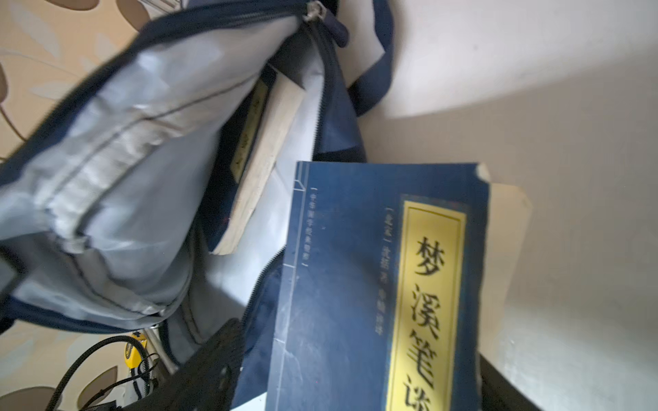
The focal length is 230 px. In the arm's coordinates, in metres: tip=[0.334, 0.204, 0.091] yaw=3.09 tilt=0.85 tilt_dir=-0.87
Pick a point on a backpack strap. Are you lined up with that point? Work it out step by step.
Backpack strap: pixel (368, 89)
Going straight down, the gripper lands at: (405, 293)
Gap right in the picture ≈ -0.020 m
Gap up in the picture ≈ 0.141 m
Picture right, in the arm's axes = (cos(yaw), sin(yaw)) = (cos(3.09), sin(3.09)) = (-0.999, 0.052)
Picture up, in the arm's axes = (-sin(yaw), cos(yaw)) = (-0.052, -0.999)
Move = gap right * picture right + gap up * picture up = -0.020 * (-0.999, 0.052) + 0.141 * (-0.052, -0.999) = (0.013, -0.142) m
Goal = tip + move = (0.334, 0.204) + (0.013, -0.142) = (0.347, 0.062) m
Distance to move = sqrt(0.013^2 + (-0.142)^2) = 0.143 m
Lined up (within 0.02 m)? 0.143 >= 0.02, so no
